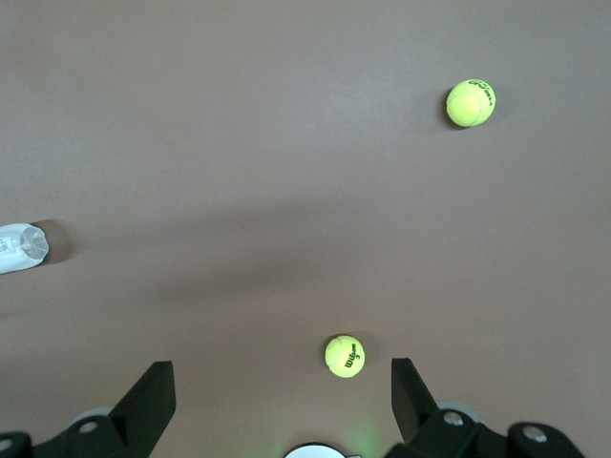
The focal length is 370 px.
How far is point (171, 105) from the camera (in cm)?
58.3
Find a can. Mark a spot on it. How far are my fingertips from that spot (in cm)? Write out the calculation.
Where the fingertips would meet: pixel (283, 364), depth ≈ 16.4 cm
Can: pixel (22, 248), depth ≈ 58.0 cm
Forward = object depth - fingertip depth = 58.0 - 16.4 = 41.6 cm
Right of the fingertips ≈ -44.2 cm
Down from the fingertips ≈ -3.1 cm
Total distance = √(forward² + right² + down²) = √(41.6² + (-44.2)² + (-3.1)²) = 60.8 cm
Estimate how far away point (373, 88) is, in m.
0.574
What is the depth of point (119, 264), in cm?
64.3
